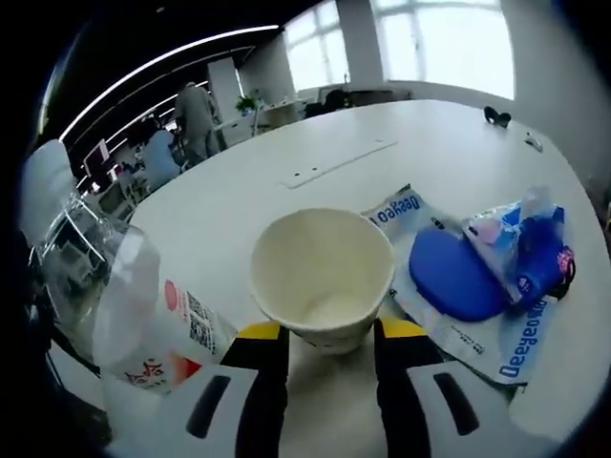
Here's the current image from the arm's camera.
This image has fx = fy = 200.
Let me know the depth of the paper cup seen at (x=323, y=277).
12.2 centimetres
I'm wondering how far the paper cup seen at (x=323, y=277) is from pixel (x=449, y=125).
72.9 centimetres
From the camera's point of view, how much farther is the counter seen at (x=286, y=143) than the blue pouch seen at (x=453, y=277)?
41.5 centimetres
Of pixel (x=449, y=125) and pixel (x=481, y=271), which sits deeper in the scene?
Pixel (x=449, y=125)
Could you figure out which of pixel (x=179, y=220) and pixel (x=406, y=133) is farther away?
Pixel (x=406, y=133)
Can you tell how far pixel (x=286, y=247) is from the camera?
11.1 centimetres
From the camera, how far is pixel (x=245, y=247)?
23.1 centimetres
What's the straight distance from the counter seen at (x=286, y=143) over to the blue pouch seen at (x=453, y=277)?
56.1 centimetres
